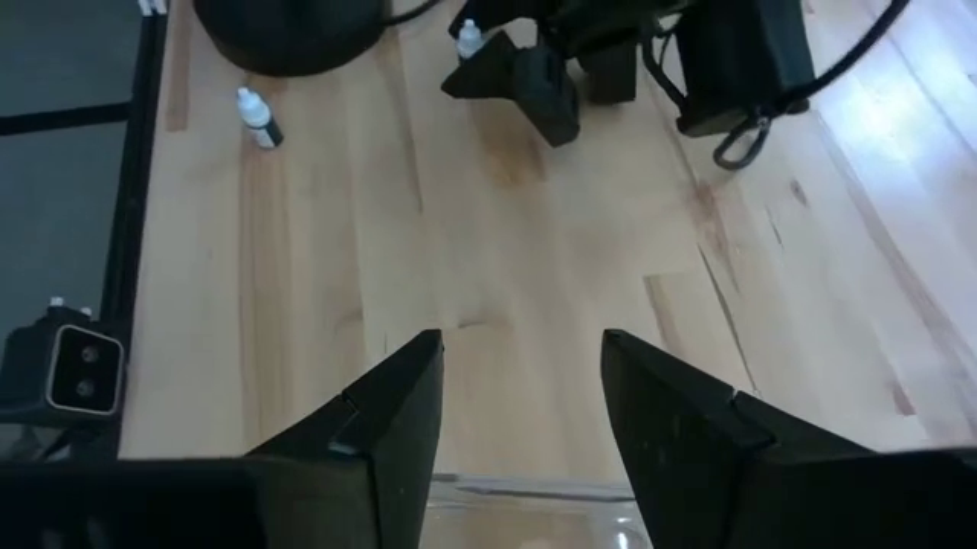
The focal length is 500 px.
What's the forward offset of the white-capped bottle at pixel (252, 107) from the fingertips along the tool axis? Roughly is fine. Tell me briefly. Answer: Around 24 centimetres forward.
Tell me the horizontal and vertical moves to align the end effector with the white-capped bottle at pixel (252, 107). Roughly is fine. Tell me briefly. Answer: 16 centimetres to the left and 4 centimetres up, roughly.
